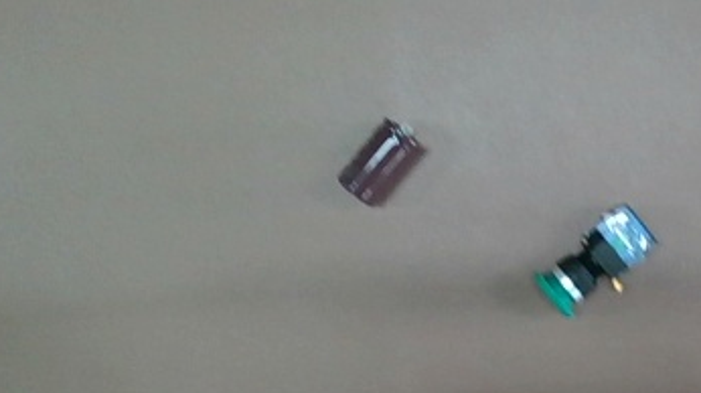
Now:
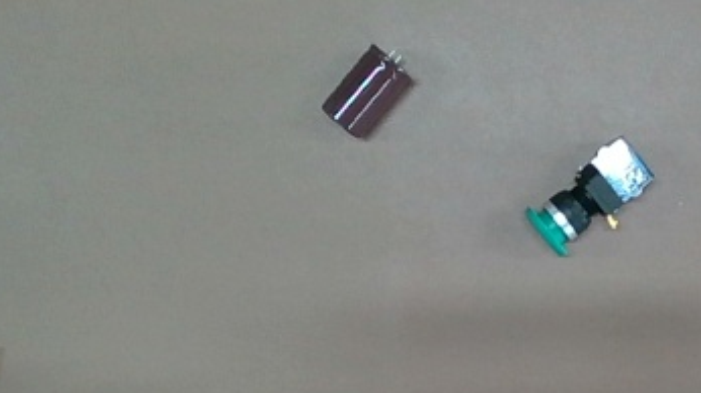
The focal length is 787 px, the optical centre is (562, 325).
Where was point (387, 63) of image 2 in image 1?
[400, 137]
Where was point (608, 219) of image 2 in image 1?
[613, 282]
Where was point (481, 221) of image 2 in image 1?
[491, 283]
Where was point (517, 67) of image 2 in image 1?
[524, 136]
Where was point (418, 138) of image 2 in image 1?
[429, 204]
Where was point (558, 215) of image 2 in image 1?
[564, 279]
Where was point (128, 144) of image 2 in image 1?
[151, 212]
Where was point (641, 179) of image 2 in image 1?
[644, 245]
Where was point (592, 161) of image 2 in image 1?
[597, 226]
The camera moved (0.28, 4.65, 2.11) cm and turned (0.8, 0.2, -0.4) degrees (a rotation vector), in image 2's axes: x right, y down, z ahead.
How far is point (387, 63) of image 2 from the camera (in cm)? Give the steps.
In image 1: (400, 137)
Lens distortion: small
Without the rotation = (400, 137) rotated by (-0.8, -0.2, 0.4) degrees = (399, 147)
Shift in y = 147 − 63 = 84 px
Pixels from centre = 147 − 325 = -178 px
Depth = (focal length × move down − pixels from centre × move ahead) / shift = (787 × 4.65 − (-178) × 2.11) / 84 = (3659.55 − (-375.58)) / 84 = 4035.13 / 84 = 48.0 cm
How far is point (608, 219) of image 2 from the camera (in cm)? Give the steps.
In image 1: (613, 282)
Lens distortion: small
Without the rotation = (613, 282) rotated by (-0.8, -0.2, 0.4) degrees = (610, 293)
Shift in y = 293 − 219 = 74 px
Pixels from centre = 293 − 325 = -32 px
Depth = (focal length × move down − pixels from centre × move ahead) / shift = (787 × 4.65 − (-32) × 2.11) / 74 = (3659.55 − (-67.52)) / 74 = 3727.07 / 74 = 50.4 cm
